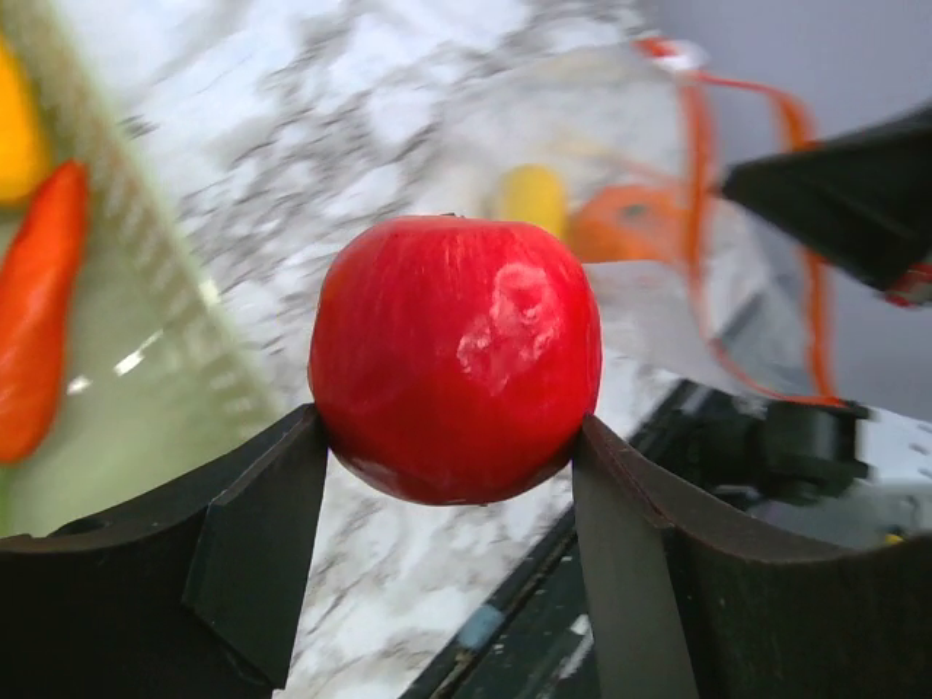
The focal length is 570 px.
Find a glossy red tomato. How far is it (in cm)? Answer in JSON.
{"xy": [455, 370], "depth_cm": 11.7}
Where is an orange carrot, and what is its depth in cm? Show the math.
Location: (40, 268)
Edges: (11, 465), (55, 169)
Size in pixels = sqrt((55 - 11)**2 + (465 - 169)**2) = 299 px
True size ~ 13.9 cm
Depth = focal length * true size / size in pixels = 570 * 13.9 / 299 = 26.5 cm
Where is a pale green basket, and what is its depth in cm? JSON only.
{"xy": [163, 389], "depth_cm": 31.2}
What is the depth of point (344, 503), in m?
0.363
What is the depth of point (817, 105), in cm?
60.6
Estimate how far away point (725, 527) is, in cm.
7.5
